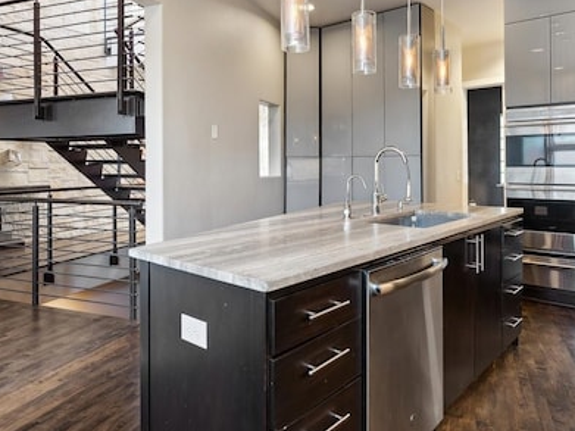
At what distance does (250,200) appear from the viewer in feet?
17.4

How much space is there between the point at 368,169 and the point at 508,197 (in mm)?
1753

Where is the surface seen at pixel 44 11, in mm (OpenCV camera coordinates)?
(-3777, -3196, 7226)

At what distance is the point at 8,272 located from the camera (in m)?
5.65

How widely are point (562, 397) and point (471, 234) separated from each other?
0.98 m

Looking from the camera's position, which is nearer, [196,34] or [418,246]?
[418,246]

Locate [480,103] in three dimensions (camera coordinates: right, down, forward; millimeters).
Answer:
(2751, -1597, 6480)

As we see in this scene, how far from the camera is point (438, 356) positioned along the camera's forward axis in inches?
82.4

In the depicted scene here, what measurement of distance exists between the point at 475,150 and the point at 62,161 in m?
6.62

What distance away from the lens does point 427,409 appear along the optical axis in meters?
2.02

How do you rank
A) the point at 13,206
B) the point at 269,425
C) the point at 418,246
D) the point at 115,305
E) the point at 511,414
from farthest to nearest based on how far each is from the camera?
the point at 13,206 → the point at 115,305 → the point at 511,414 → the point at 418,246 → the point at 269,425

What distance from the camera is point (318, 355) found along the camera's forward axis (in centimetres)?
149

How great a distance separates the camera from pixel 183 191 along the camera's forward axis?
163 inches

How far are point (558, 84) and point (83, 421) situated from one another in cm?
428

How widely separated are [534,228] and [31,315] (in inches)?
174

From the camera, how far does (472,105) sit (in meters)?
6.54

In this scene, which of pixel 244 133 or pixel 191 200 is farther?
pixel 244 133

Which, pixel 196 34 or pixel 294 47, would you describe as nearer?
pixel 294 47

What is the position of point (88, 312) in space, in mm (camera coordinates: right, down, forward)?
(-1707, 826, 4183)

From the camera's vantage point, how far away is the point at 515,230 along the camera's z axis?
303 centimetres

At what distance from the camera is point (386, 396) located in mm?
1760

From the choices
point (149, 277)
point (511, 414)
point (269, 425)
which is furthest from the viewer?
point (511, 414)

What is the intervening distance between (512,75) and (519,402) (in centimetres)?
300
